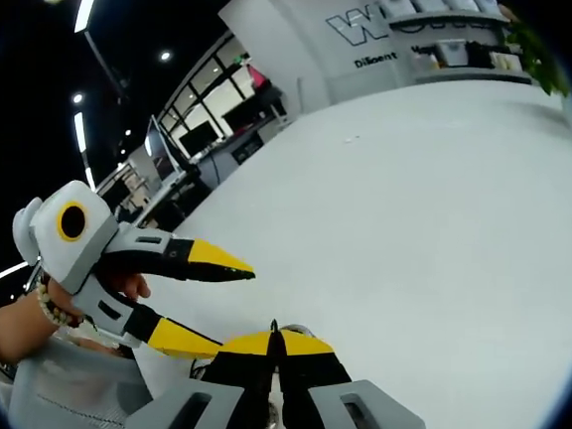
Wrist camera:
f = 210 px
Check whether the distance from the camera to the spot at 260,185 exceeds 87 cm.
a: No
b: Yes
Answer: a: No
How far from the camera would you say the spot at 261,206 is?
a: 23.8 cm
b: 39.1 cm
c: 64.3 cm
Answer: b: 39.1 cm
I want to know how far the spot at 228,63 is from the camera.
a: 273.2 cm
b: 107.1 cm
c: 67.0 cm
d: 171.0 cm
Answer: a: 273.2 cm
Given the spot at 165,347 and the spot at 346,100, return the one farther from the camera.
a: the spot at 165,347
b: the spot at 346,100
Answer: b: the spot at 346,100
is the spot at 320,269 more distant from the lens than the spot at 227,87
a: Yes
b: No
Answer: b: No
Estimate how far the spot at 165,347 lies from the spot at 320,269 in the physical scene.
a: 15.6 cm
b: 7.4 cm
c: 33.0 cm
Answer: a: 15.6 cm
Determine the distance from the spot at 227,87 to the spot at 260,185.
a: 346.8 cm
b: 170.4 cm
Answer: a: 346.8 cm
